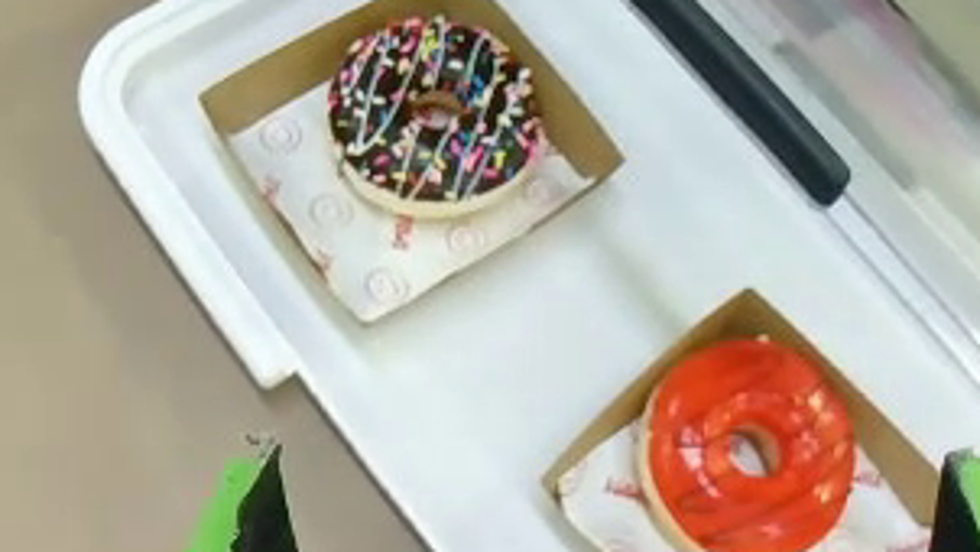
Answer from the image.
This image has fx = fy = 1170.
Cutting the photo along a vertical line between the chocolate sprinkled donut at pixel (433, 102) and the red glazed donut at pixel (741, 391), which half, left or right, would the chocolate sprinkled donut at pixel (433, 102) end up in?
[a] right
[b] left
b
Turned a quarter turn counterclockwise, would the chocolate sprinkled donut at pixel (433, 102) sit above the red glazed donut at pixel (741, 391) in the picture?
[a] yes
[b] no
b
